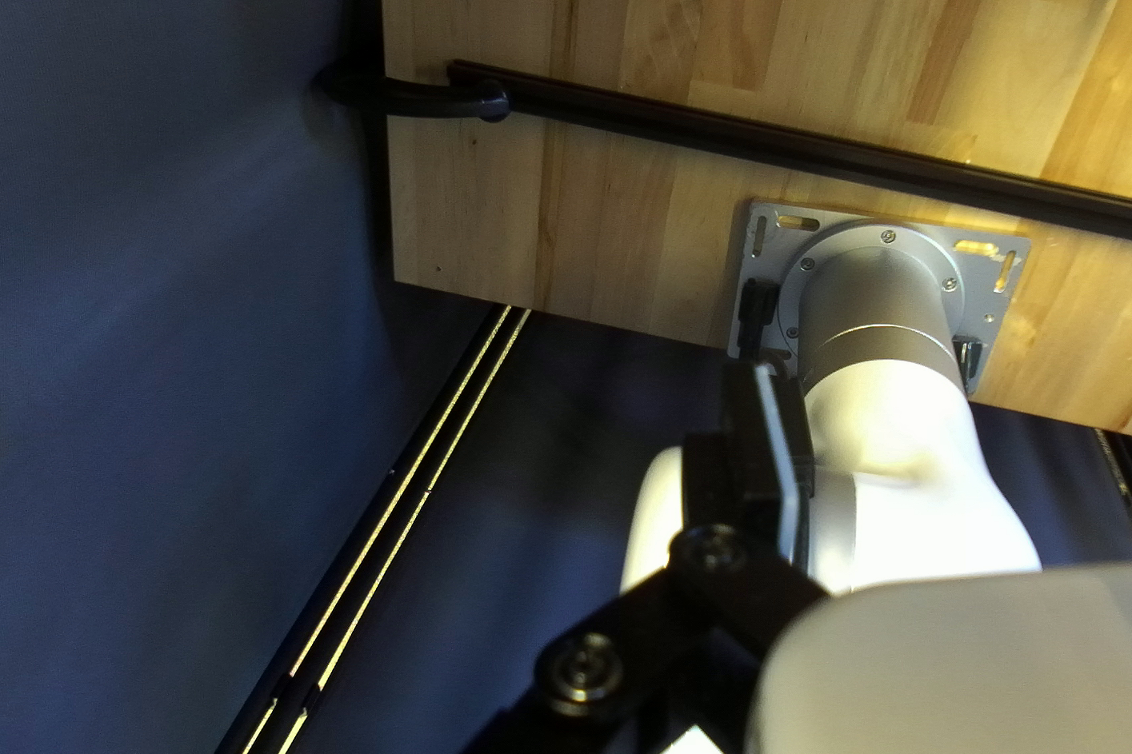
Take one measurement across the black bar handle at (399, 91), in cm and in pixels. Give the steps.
True size: about 12.0 cm
Opposite edges: (315, 81), (509, 106)
Apparent size = sqrt((509 - 315)^2 + (106 - 81)^2) = 196 px
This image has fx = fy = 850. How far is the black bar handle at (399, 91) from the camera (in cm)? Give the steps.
Distance = focal length * true size / apparent size = 850 * 12.0 / 196 = 52.0 cm
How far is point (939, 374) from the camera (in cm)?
42.4
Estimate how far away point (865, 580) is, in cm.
34.2
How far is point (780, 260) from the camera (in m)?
0.578
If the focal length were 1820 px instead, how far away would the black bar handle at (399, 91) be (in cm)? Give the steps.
Distance = focal length * true size / apparent size = 1820 * 12.0 / 196 = 111.4 cm
